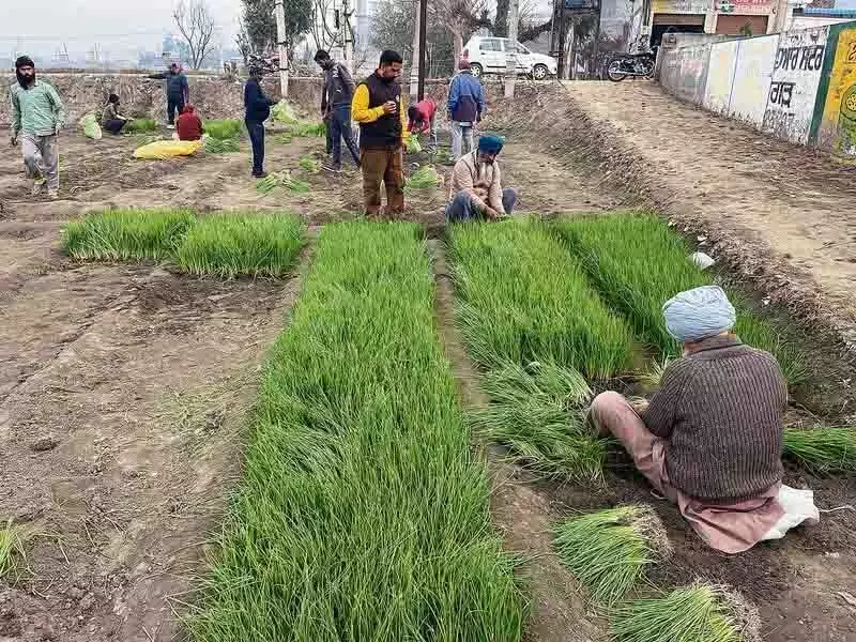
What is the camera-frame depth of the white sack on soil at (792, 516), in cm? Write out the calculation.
Edge pixels: (762, 539), (812, 491)
Real span across the view ≈ 22.5 cm
Span in pixels = √((812 - 762)² + (539 - 491)²) = 69 px
Focal length ≈ 660 px
Depth = focal length · real span / span in pixels = 660 · 22.5 / 69 = 215.2 cm
